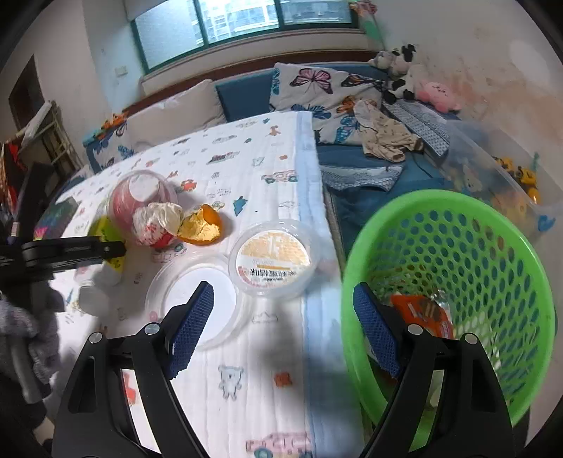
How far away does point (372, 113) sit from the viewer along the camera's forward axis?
2.801 feet

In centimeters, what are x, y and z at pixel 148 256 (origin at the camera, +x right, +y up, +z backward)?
(-16.1, -3.5, -22.3)

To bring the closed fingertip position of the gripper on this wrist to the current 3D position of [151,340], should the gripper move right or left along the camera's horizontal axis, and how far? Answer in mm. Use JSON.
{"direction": "left", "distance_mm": 50}

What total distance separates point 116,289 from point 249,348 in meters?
0.182

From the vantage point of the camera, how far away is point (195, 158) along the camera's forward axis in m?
0.378

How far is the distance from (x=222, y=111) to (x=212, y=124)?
0.364 feet

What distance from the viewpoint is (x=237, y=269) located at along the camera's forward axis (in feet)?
0.510

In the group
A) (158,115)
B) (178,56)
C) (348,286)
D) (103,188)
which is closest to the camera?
(348,286)

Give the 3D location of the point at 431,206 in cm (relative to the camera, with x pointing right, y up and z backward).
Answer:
(16.6, 2.3, -20.1)

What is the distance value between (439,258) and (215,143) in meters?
0.450

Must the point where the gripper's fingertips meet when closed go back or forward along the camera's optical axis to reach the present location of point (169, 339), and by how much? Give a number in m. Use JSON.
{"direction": "back", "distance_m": 0.063}

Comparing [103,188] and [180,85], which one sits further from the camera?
[180,85]

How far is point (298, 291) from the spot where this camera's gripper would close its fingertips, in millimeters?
29

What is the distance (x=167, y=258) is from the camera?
8.49 inches

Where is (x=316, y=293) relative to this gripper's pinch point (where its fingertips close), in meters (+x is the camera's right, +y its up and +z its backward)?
(0.025, -0.015, -0.034)

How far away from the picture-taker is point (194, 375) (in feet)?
0.424

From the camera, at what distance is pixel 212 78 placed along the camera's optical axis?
45.61 inches

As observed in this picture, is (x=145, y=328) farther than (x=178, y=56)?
No

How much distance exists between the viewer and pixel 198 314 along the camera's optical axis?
0.091 metres

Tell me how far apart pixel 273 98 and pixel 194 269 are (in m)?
1.051

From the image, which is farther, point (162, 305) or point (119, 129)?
point (119, 129)

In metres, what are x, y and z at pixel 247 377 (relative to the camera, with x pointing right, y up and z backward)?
(-0.026, -0.107, -0.126)

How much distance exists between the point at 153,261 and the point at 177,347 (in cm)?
18.5

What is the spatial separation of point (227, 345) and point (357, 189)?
0.646 meters

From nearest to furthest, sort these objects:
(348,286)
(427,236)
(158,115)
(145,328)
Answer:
(145,328)
(348,286)
(427,236)
(158,115)

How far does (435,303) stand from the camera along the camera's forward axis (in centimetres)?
25.4

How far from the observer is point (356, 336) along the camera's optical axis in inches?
4.73
